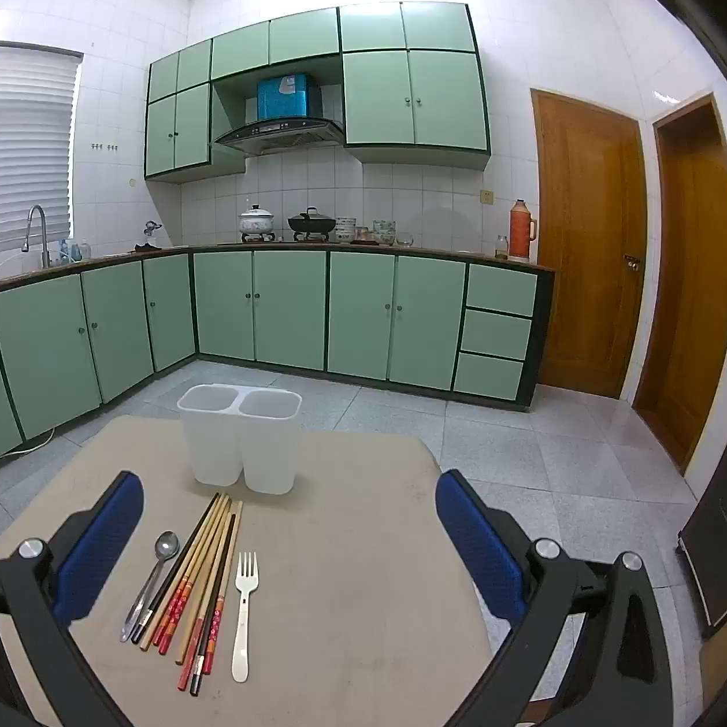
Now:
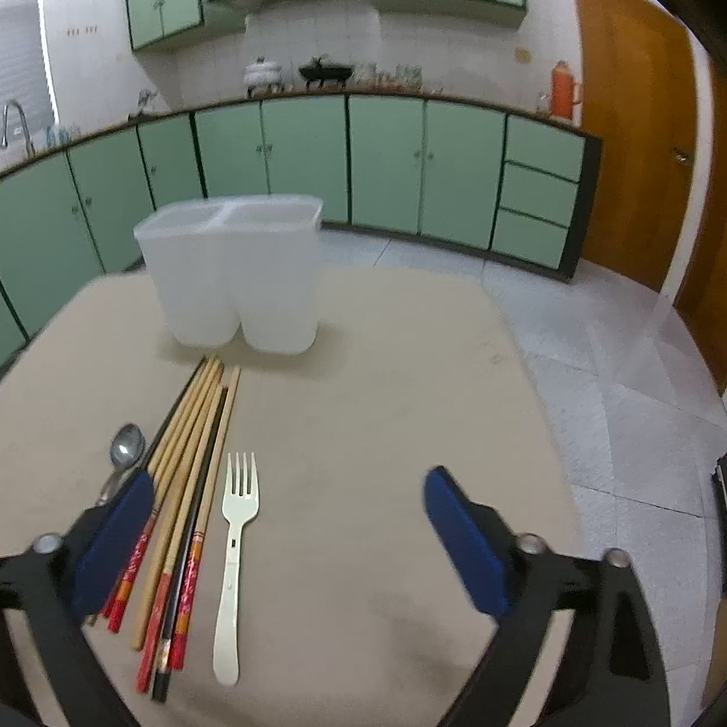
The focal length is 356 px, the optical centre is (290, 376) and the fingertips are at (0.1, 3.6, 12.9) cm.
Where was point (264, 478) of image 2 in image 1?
[262, 569]
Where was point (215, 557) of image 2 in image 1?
[232, 610]
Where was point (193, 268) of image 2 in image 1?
[217, 435]
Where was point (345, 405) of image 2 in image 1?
[313, 528]
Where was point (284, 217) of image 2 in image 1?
[277, 406]
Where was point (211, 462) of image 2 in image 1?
[227, 558]
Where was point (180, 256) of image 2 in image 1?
[206, 426]
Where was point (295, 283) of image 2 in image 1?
[282, 451]
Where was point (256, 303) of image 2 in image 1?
[256, 462]
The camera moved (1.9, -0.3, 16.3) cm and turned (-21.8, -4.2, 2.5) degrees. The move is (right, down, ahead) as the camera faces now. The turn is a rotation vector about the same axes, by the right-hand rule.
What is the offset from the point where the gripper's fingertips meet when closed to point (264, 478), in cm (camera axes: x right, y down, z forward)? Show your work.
In image 1: (262, 569)
Lens distortion: too large to triangulate
Estimated depth ~ 22.9 cm
Right of the camera ~ -1.7 cm
Down from the camera ~ 6.8 cm
From the fingertips = (right, down, depth) - fingertips = (-1.7, 6.8, 22.9) - (0.1, 3.6, 12.9) = (-1.8, 3.2, 10.0) cm
Between the fingers? no
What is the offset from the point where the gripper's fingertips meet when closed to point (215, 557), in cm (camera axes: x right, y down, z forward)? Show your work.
In image 1: (232, 610)
Lens distortion: too large to triangulate
Estimated depth ~ 19.1 cm
Right of the camera ~ -4.5 cm
Down from the camera ~ 10.9 cm
From the fingertips = (right, down, depth) - fingertips = (-4.5, 10.9, 19.1) - (0.1, 3.6, 12.9) = (-4.6, 7.3, 6.2) cm
Between the fingers? no
